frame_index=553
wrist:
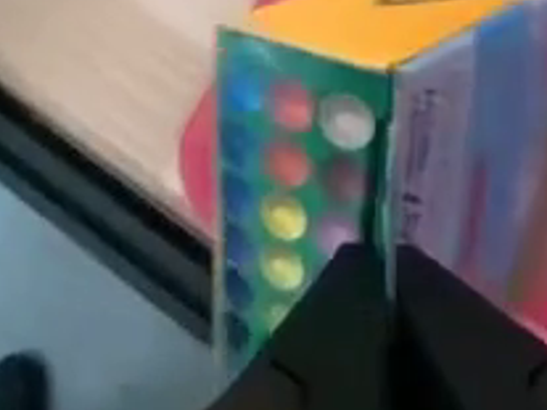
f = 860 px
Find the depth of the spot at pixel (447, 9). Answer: Around 12.1 cm
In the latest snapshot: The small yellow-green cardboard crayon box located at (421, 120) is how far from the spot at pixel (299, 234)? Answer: Around 2.2 cm
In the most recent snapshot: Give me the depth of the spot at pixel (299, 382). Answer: Around 7.0 cm
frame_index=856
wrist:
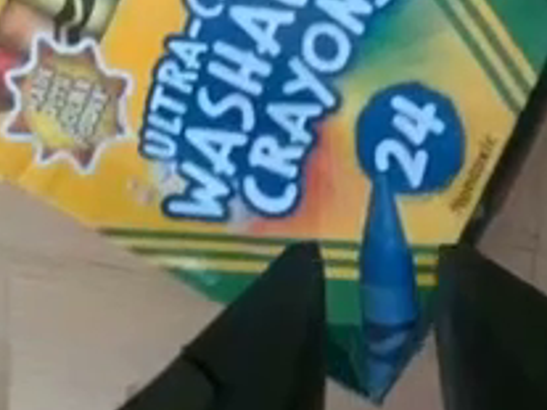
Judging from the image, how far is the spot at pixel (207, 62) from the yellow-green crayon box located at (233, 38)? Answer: Around 0.5 cm
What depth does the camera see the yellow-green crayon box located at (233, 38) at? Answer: Around 11.1 cm
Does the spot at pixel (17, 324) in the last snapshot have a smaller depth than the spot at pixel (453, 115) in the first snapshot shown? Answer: Nope
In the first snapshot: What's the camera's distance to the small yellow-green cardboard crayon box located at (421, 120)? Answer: Around 10.5 cm
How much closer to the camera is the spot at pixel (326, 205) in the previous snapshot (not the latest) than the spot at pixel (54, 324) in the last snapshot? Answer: 5.8 cm
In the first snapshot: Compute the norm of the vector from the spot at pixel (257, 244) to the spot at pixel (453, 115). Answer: Around 3.1 cm
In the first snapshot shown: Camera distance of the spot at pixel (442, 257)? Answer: Around 12.3 cm
